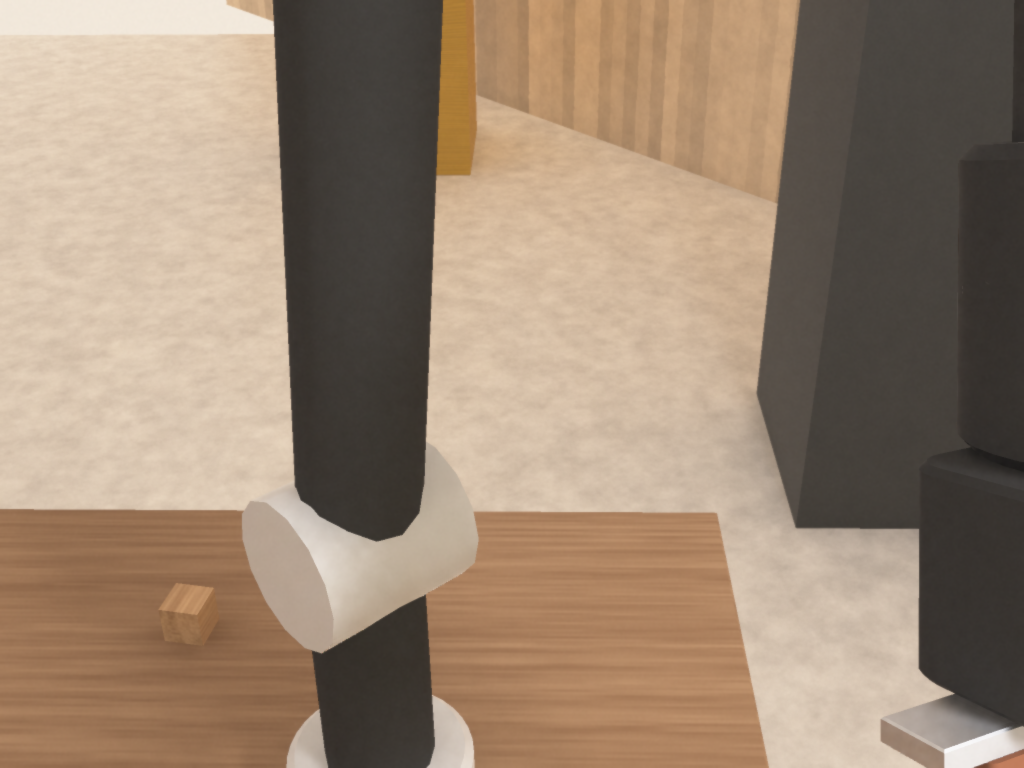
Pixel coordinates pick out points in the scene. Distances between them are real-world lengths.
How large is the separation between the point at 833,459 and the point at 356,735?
157.4 cm

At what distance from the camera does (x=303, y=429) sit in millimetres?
447

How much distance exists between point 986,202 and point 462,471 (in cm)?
199.5

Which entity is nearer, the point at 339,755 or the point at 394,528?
the point at 394,528

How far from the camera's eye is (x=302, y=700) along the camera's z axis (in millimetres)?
641

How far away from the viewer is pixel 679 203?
10.800 ft

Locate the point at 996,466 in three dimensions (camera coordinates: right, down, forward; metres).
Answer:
(0.100, 0.017, 0.249)

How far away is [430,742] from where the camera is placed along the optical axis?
0.556 metres

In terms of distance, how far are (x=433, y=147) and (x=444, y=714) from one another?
0.306 metres

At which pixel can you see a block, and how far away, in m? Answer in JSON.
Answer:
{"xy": [189, 614], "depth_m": 0.666}

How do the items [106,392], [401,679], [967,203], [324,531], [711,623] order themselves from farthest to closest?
[106,392]
[711,623]
[401,679]
[324,531]
[967,203]

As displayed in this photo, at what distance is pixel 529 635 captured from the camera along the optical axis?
2.236 ft

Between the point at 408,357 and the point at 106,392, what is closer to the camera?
the point at 408,357

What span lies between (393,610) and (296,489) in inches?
2.55

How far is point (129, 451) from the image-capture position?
7.496 ft

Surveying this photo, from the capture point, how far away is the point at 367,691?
513 mm

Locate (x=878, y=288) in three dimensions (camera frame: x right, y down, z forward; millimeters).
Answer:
(553, -144, 1821)

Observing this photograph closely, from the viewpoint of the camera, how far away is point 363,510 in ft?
1.507
